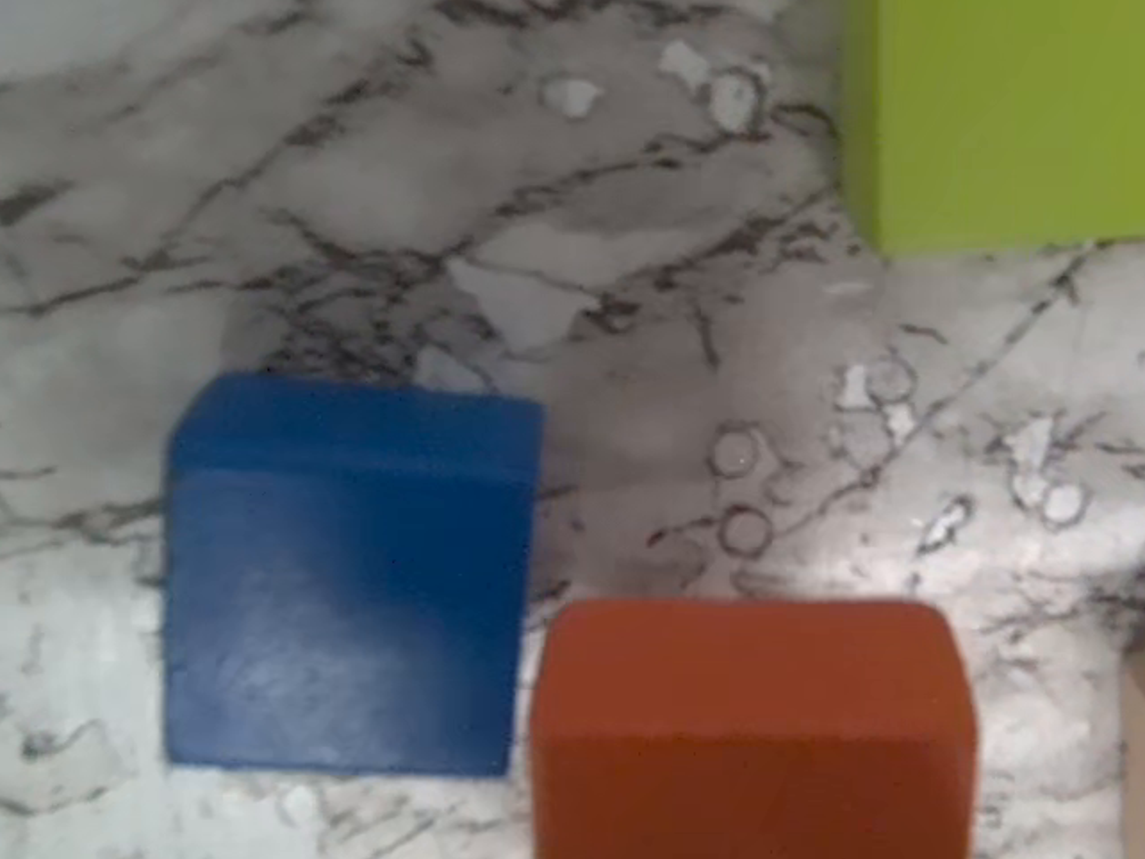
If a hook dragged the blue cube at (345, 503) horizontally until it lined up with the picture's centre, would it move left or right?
right

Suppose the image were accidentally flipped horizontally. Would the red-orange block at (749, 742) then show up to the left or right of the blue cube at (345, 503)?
left

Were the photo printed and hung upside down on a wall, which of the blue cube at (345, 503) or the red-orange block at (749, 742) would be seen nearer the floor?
the blue cube

